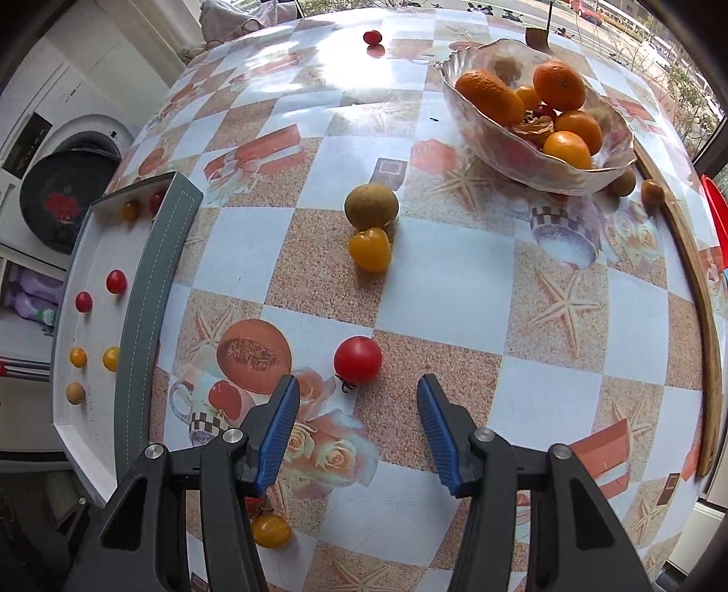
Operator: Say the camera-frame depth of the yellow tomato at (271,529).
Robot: 11.3 centimeters.
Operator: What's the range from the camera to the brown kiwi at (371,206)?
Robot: 13.1 centimeters.
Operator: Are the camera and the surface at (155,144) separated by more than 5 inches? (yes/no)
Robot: Yes.
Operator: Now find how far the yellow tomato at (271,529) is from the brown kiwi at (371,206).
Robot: 18.0 centimeters.
